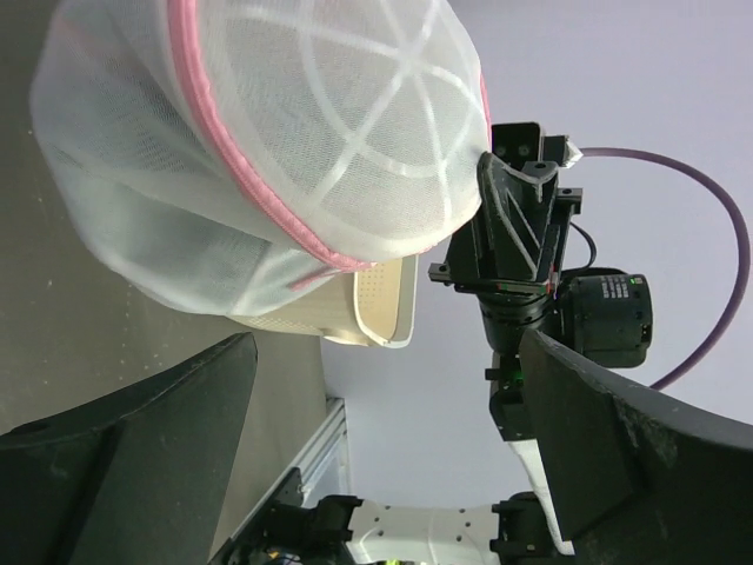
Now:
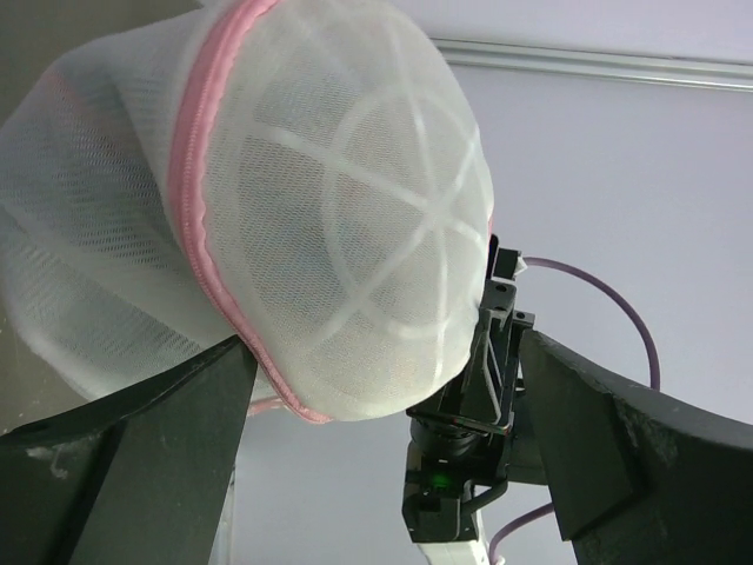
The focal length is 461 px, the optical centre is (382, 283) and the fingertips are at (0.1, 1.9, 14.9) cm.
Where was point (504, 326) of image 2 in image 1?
[542, 196]
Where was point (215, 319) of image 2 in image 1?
[237, 196]
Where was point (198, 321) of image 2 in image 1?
[227, 204]
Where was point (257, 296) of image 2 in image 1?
[267, 151]
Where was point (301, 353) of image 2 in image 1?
[317, 199]
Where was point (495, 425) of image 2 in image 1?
[534, 282]
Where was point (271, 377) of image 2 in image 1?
[296, 233]
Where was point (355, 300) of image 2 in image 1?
[353, 145]
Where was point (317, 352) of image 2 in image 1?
[330, 196]
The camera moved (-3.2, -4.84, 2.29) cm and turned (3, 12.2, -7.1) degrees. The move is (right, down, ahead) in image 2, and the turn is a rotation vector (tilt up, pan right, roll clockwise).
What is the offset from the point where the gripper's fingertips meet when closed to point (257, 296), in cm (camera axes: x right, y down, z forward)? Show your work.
In image 1: (267, 151)
Lens distortion: small
With the camera's turn undone = (267, 151) rotated by (-3, -12.2, 7.1) degrees = (176, 148)
Shift in y = 148 − 296 = -148 px
Pixels from centre = 148 − 283 = -135 px
Depth = (focal length × move down − pixels from centre × move ahead) / shift = (461 × (-4.84) − (-135) × 2.29) / (-148) = (-2231.24 − (-309.15)) / (-148) = -1922.09 / (-148) = 13.0 cm
Right of the camera = (x − centre x) × depth / focal length = (257 − 382) × 13.0 / 461 = -3.5 cm
Down from the camera = (y − centre y) × depth / focal length = (296 − 283) × 13.0 / 461 = 0.4 cm
Offset = (right, down, depth) − fingertips = (-3.5, 0.4, 13.0) − (0.1, 1.9, 14.9) = (-3.6, -1.5, -1.9) cm
Between the fingers? no
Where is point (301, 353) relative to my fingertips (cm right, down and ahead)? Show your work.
In image 1: (317, 199)
Lens distortion: small
With the camera's turn undone = (317, 199) rotated by (-3, -12.2, 7.1) degrees = (224, 206)
Shift in y = 206 − 353 = -147 px
Pixels from centre = 206 − 283 = -77 px
Depth = (focal length × move down − pixels from centre × move ahead) / shift = (461 × (-4.84) − (-77) × 2.29) / (-147) = (-2231.24 − (-176.33)) / (-147) = -2054.91 / (-147) = 14.0 cm
Right of the camera = (x − centre x) × depth / focal length = (301 − 382) × 14.0 / 461 = -2.5 cm
Down from the camera = (y − centre y) × depth / focal length = (353 − 283) × 14.0 / 461 = 2.1 cm
Offset = (right, down, depth) − fingertips = (-2.5, 2.1, 14.0) − (0.1, 1.9, 14.9) = (-2.6, 0.2, -0.9) cm
Between the fingers? maybe
